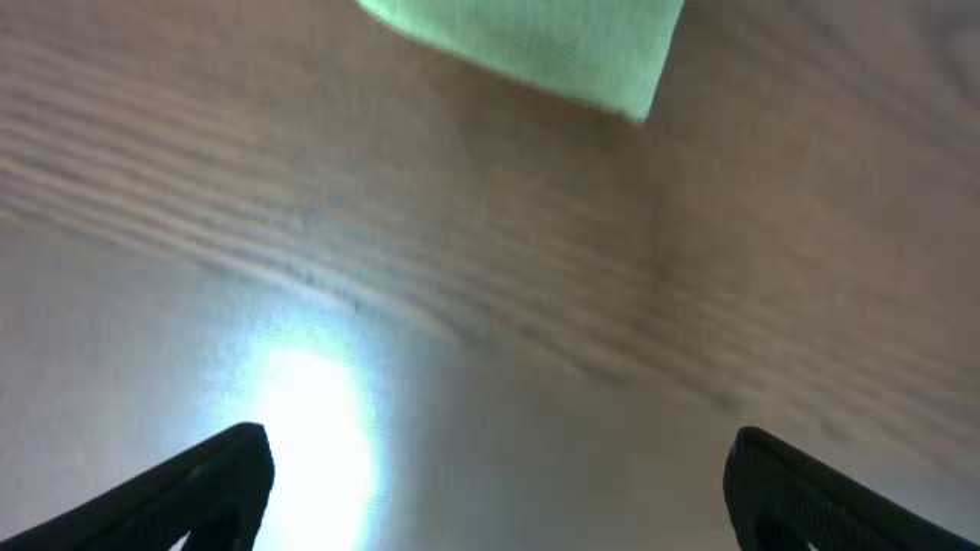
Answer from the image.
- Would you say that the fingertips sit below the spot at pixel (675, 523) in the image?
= no
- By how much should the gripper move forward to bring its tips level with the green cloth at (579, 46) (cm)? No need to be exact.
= 20
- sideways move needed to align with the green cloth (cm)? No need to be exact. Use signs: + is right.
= +4
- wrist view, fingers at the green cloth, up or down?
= up
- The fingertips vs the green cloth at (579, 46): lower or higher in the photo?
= lower
